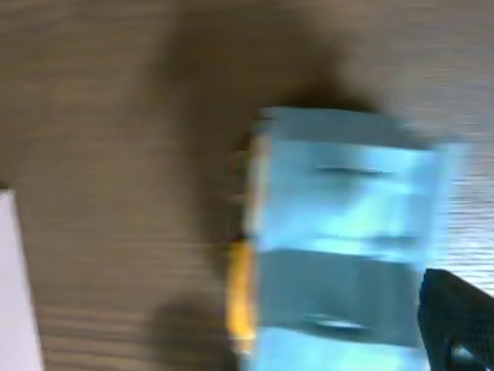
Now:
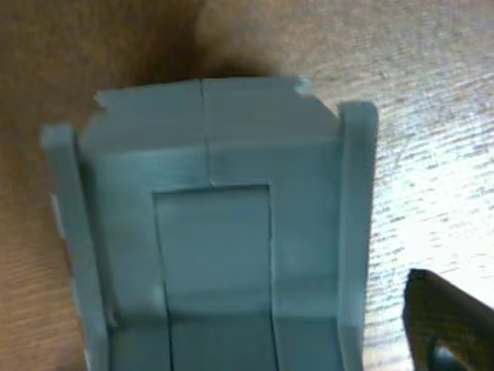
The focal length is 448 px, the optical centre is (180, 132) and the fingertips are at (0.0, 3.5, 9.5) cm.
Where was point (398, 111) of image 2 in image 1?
[486, 180]
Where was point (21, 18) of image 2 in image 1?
[227, 45]
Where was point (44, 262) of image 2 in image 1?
[185, 219]
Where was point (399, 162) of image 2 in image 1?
[477, 220]
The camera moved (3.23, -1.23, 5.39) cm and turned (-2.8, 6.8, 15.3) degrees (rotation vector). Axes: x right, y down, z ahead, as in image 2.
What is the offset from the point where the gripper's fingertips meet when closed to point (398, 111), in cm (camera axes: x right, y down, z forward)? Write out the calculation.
Match in image 1: (486, 180)
Lens distortion: small
Without the rotation = (486, 180) rotated by (2.8, -6.8, -15.3) degrees = (413, 86)
Parallax in y = 86 - 111 = -25 px
Pixels from centre = 86 - 132 = -46 px
Depth = (focal length * move down - pixels from centre * move ahead) / parallax = (448 * (-1.23) - (-46) * 5.39) / (-25) = (-551.04 - (-247.94)) / (-25) = -303.1 / (-25) = 12.1 cm
Right of the camera = (x - centre x) * depth / focal length = (398 - 180) * 12.1 / 448 = 5.9 cm
Down from the camera = (y - centre y) * depth / focal length = (111 - 132) * 12.1 / 448 = -0.6 cm
From the fingertips = (right, down, depth) - fingertips = (5.9, -0.6, 12.1) - (0.0, 3.5, 9.5) = (5.9, -4.1, 2.6) cm
Between the fingers? no
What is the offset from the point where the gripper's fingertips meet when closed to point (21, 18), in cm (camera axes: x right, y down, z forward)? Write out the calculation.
Match in image 1: (227, 45)
Lens distortion: small
Without the rotation = (227, 45) rotated by (2.8, -6.8, -15.3) degrees = (147, 20)
Parallax in x = 147 - 21 = 126 px
Pixels from centre = 147 - 180 = -33 px
Depth = (focal length * move right - pixels from centre * move ahead) / parallax = (448 * 3.23 - (-33) * 5.39) / 126 = (1447.04 - (-177.87)) / 126 = 1624.91 / 126 = 12.9 cm
Right of the camera = (x - centre x) * depth / focal length = (21 - 180) * 12.9 / 448 = -4.6 cm
Down from the camera = (y - centre y) * depth / focal length = (18 - 132) * 12.9 / 448 = -3.3 cm
From the fingertips = (right, down, depth) - fingertips = (-4.6, -3.3, 12.9) - (0.0, 3.5, 9.5) = (-4.6, -6.8, 3.4) cm
Between the fingers? no
